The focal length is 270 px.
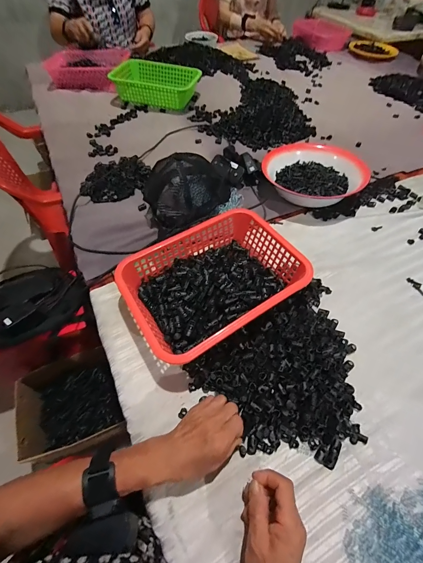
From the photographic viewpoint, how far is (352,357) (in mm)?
471

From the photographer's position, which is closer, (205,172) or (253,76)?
(205,172)

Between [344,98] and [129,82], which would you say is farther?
[344,98]

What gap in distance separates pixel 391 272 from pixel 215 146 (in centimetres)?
60.5

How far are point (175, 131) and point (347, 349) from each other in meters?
0.821

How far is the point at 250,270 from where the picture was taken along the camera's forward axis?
0.532m

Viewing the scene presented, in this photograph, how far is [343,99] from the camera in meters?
1.087

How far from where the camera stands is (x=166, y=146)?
83.9 cm

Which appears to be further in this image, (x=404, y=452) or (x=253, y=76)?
(x=253, y=76)

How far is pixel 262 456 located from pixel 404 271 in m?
0.466

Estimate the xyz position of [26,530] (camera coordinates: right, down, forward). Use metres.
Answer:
(-0.193, 0.260, 0.284)

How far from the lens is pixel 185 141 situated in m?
0.854

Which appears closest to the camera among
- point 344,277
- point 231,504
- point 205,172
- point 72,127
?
point 231,504

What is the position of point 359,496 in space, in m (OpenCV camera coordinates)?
(0.194, 0.283, 0.359)

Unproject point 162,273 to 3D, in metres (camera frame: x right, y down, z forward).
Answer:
(-0.095, -0.015, 0.529)

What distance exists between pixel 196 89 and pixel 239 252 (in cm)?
85.3

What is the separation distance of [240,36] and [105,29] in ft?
2.306

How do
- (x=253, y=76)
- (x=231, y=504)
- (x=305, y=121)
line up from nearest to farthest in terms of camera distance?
(x=231, y=504) → (x=305, y=121) → (x=253, y=76)

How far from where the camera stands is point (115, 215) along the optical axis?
64.5 cm

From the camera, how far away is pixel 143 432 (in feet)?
1.300

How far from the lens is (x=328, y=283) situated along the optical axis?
0.551 m

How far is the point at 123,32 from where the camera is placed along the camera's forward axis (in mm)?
1314

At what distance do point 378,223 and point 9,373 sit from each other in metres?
1.079
